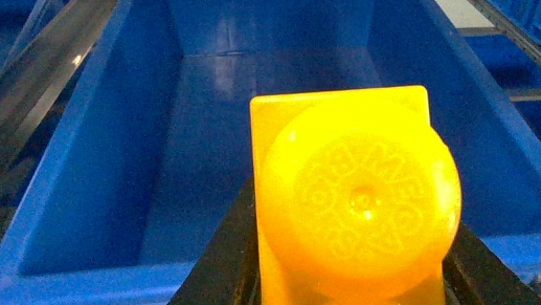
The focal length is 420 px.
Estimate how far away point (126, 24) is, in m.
0.45
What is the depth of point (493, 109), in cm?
33.2
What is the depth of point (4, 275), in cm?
22.9
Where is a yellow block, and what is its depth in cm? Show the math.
Position in the image: (359, 186)
Endpoints: (258, 223), (459, 211)
Size in pixels = sqrt((459 - 258)**2 + (223 - 211)**2) = 201 px
Real size ~ 3.2 cm
Distance from the camera = focal length * real size / size in pixels = 420 * 3.2 / 201 = 6.7 cm
